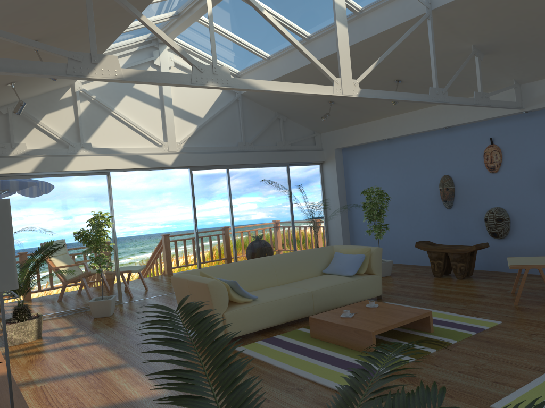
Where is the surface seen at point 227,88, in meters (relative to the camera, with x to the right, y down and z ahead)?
(-0.34, -0.88, 3.60)

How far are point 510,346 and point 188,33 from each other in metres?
6.10

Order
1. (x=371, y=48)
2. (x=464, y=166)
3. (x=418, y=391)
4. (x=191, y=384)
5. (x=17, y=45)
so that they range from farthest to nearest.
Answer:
(x=464, y=166)
(x=371, y=48)
(x=17, y=45)
(x=191, y=384)
(x=418, y=391)

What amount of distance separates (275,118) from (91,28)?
5882 mm

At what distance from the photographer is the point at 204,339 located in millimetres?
1405

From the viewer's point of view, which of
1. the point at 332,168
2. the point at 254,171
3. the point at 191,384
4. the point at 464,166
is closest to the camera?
the point at 191,384

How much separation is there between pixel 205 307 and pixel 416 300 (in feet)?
8.47

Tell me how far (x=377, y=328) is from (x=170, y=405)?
5.70 ft

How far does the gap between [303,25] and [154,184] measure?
868 centimetres

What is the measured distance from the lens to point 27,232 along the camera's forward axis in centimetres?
637

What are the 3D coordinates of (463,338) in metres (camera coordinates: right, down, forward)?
(1.65, 1.16, 4.08)

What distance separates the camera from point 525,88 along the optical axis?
615 centimetres

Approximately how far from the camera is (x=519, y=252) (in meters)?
6.58

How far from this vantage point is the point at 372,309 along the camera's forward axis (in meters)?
4.52

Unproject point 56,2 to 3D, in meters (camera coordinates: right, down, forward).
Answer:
(-1.53, -1.42, 3.34)

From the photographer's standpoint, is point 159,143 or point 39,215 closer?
point 39,215

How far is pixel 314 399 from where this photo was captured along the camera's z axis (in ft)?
10.3

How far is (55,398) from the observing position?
11.7ft

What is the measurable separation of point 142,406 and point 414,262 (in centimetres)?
582

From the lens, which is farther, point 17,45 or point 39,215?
point 39,215

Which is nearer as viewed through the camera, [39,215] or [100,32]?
[100,32]

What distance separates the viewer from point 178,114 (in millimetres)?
7698

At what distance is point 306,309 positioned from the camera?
16.4ft
